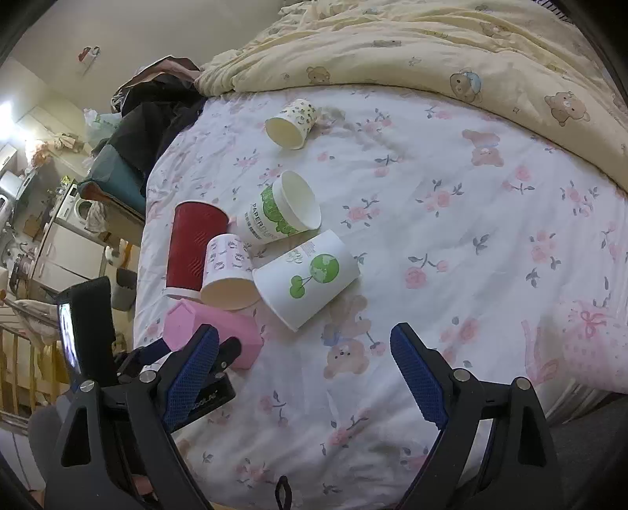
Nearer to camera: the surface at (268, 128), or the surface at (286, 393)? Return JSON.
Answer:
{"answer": "surface at (286, 393)"}
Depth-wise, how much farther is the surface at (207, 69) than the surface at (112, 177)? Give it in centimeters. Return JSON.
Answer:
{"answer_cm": 26.7}
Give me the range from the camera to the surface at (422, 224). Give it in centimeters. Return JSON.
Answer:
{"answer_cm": 22.3}
